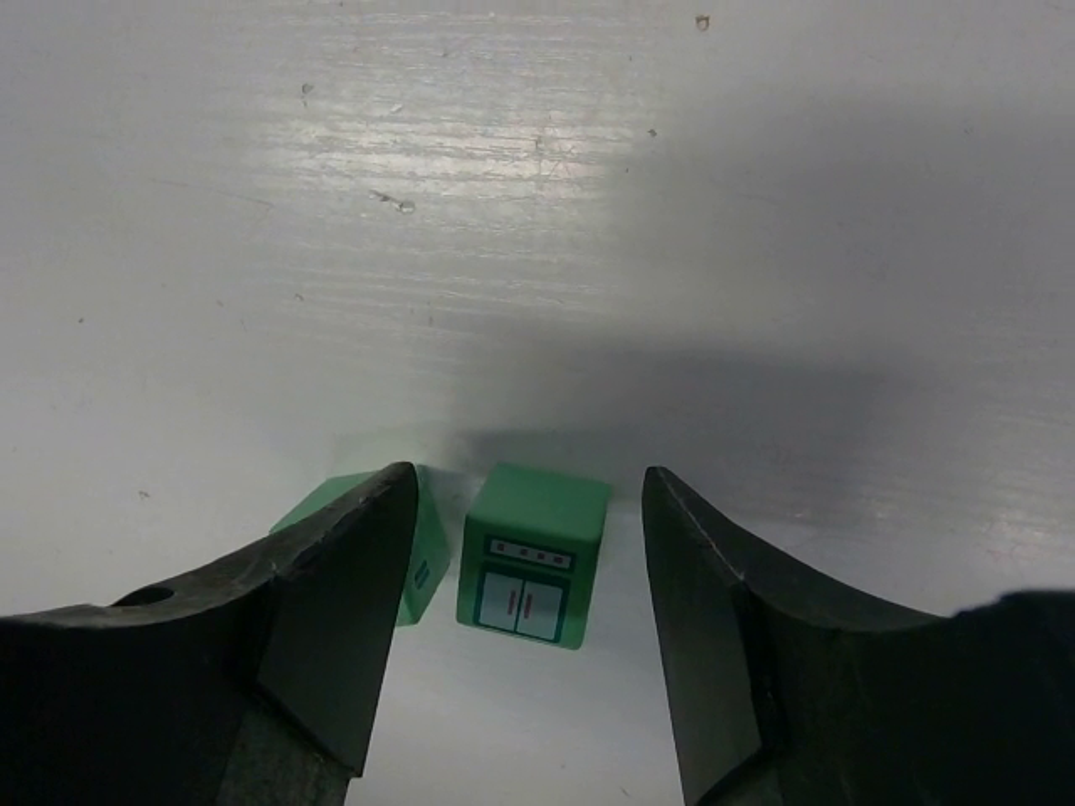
To grasp the green block at (x=534, y=521), the gripper must open about 3 centimeters.
The distance between the lens and the green block at (x=534, y=521) is 14 centimeters.
